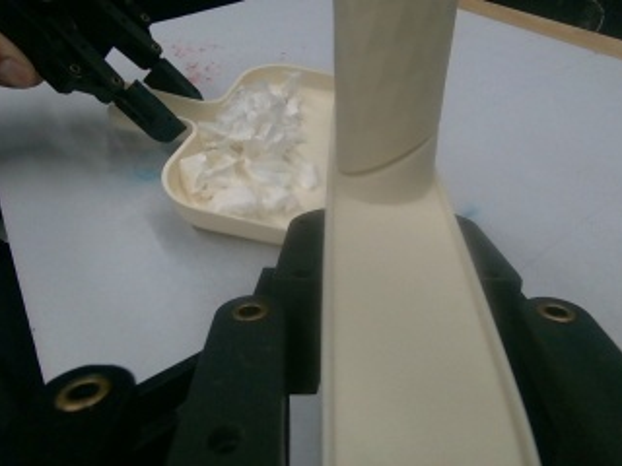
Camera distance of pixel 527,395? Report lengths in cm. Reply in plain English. The range from the camera to pixel 527,395 is 6.4cm.
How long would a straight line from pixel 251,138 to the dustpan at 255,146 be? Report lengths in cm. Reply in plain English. The actual distance between pixel 251,138 and the dustpan at 255,146 is close to 0.6cm.
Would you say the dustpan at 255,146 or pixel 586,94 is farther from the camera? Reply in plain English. Given the dustpan at 255,146 and pixel 586,94, the farther one from the lens is pixel 586,94.
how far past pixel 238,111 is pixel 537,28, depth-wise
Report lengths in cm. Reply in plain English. Depth-wise, pixel 537,28 exceeds pixel 238,111 by 19.8cm.
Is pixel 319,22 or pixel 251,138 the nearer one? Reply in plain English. Out of pixel 319,22 and pixel 251,138, closest to the camera is pixel 251,138.
